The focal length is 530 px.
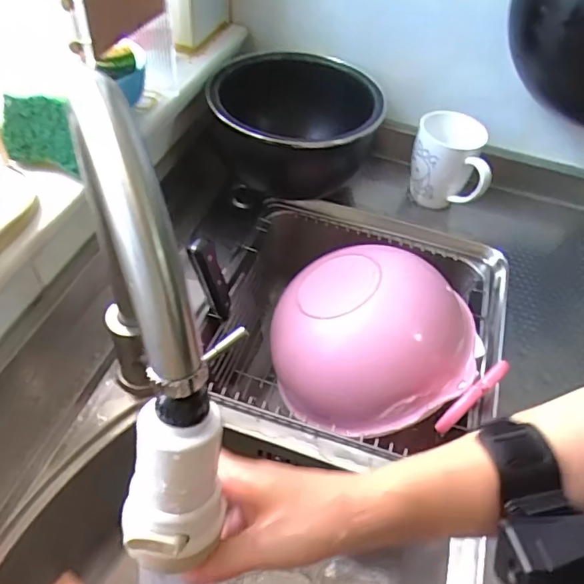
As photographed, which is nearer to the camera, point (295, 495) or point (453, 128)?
point (295, 495)

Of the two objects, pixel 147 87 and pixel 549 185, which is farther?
pixel 549 185

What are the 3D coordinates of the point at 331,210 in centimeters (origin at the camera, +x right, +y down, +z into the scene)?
(5.4, -11.3, 73.1)

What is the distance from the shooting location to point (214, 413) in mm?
259

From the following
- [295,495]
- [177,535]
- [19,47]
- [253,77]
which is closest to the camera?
[177,535]

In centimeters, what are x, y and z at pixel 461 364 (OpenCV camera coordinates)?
(18.5, 7.9, 57.7)

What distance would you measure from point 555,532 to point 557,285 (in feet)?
1.49

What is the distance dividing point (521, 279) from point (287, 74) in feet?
1.35

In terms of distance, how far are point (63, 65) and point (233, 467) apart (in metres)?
0.37

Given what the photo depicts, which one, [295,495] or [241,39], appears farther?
[241,39]

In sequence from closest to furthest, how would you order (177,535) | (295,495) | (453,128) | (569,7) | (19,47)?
(177,535)
(295,495)
(19,47)
(569,7)
(453,128)

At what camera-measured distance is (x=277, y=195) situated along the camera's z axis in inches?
27.20

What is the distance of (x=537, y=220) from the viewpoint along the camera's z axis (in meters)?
0.77

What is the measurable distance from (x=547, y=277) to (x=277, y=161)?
0.37 meters

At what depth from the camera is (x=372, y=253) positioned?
0.61m

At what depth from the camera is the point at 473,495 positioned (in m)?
0.29

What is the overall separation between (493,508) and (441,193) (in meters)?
0.49

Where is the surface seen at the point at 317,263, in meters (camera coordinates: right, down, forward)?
(0.030, -0.033, 0.620)

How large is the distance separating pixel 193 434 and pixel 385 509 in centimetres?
11.7

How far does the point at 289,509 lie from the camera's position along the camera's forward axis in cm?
28.6

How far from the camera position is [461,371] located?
22.52 inches

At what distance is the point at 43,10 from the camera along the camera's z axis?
17.04 inches

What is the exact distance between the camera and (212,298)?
57.9 cm
